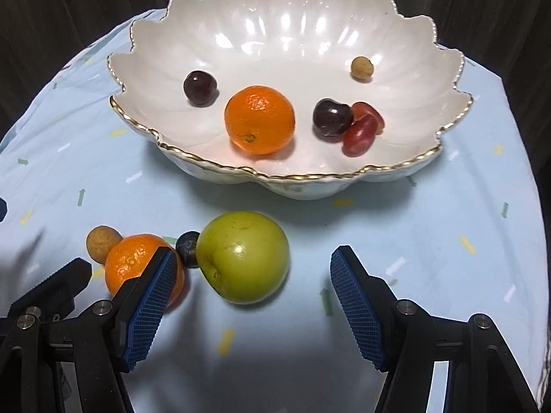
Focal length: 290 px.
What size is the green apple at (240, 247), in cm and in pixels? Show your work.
Actual span ≈ 4.6 cm
Edges: (221, 216), (269, 295)
Apparent span = sqrt((269 - 221)^2 + (295 - 216)^2) = 92 px
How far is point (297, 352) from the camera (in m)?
0.129
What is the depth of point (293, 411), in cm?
11.0
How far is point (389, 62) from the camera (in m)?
0.238
